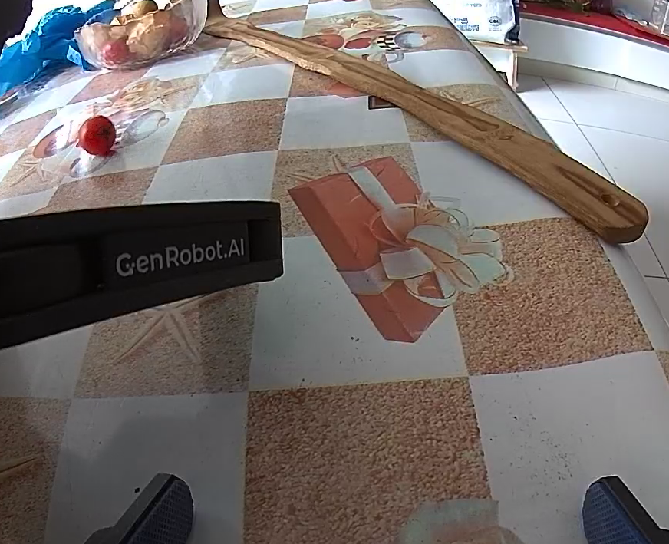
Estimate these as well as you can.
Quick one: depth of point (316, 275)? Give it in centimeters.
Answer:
16.4 cm
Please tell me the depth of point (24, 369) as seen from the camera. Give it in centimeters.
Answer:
14.4 cm
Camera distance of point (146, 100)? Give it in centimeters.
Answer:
30.0 cm
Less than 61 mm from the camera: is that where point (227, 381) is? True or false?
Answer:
False
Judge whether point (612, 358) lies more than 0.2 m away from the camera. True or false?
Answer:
False
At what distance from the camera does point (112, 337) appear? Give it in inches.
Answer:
6.0 in
